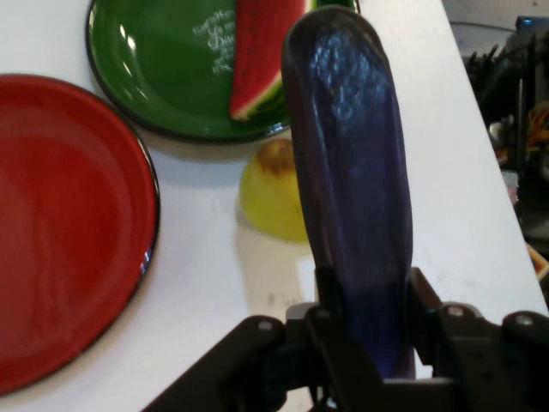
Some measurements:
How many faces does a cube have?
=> A cube has six faces.
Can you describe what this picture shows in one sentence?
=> A black gripper holds a dark purple eggplant above a white surface with a red plate, a yellow-green fruit, and a green plate carrying a watermelon slice.
Quick one: depth of the watermelon slice at (x=256, y=60)? I need it in mm. Leave out the unit.
=> 414
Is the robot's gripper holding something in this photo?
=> Yes, the gripper is holding a long, dark object.
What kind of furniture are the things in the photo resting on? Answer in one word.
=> Table
Judge whether the pear at (x=270, y=193) lies more than 140mm away from the camera.
=> Yes
